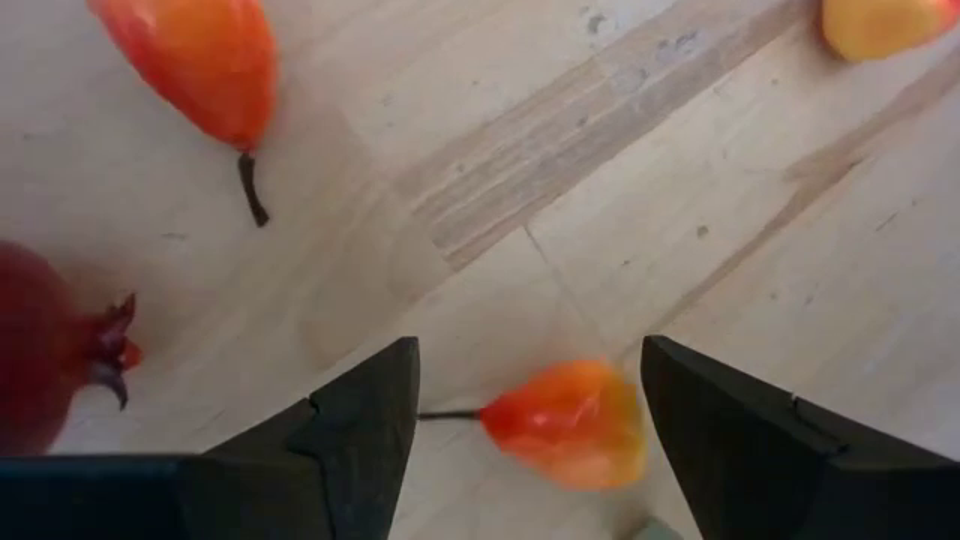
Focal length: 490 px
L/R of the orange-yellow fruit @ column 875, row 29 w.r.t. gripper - right
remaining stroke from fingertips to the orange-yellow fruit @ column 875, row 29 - 4.3 cm
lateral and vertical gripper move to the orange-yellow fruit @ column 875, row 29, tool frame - right 9.1 cm / up 7.1 cm
